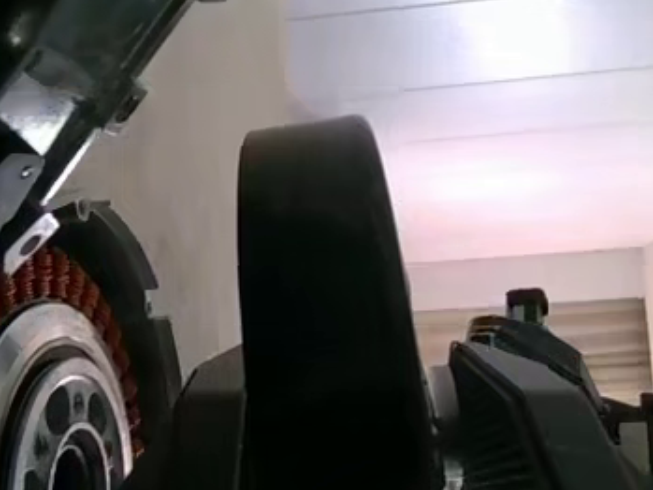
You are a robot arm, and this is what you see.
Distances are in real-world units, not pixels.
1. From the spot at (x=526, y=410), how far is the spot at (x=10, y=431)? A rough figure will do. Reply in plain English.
Close to 0.09 meters.
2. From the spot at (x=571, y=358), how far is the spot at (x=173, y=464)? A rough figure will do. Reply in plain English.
Close to 0.16 meters.
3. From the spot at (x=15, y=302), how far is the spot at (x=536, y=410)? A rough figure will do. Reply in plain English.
Close to 0.10 meters.
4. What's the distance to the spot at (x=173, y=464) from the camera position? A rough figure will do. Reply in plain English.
Roughly 0.06 meters.
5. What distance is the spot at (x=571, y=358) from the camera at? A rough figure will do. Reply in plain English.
Depth: 0.20 meters.
